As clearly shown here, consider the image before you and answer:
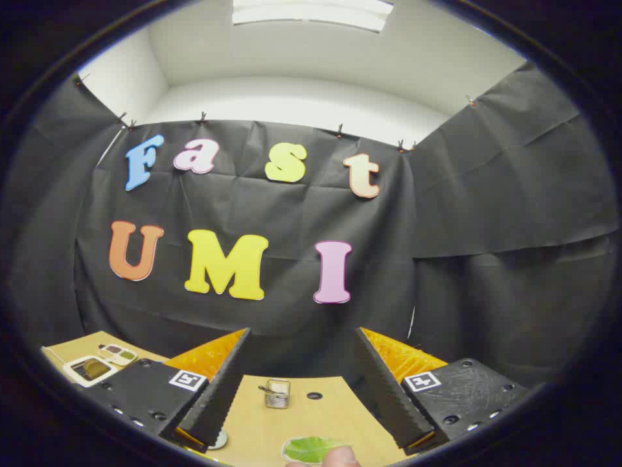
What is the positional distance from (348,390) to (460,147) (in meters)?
1.179

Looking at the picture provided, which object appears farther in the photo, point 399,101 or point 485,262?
point 399,101

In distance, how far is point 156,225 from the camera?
2.533 feet

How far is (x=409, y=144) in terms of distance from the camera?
1096mm

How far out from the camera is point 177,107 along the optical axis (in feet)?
3.454

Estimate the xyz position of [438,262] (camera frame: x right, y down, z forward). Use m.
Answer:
(0.554, 0.140, 0.773)

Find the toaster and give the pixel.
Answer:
(277, 393)

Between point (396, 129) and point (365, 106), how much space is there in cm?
30.6

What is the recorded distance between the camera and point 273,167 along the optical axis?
0.929 meters

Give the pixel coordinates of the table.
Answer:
[335,415]

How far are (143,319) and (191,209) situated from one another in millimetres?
653

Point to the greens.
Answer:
[312, 449]

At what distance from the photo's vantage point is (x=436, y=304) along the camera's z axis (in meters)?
0.727

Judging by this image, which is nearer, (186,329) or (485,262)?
(485,262)

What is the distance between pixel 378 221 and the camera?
36.75 inches

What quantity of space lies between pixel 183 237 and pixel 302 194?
22.92 inches

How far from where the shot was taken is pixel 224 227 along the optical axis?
2.747ft

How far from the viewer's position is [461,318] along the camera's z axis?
56.6cm

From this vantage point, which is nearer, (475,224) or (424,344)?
(475,224)

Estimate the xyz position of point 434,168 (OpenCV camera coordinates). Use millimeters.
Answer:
(587, -354, 821)
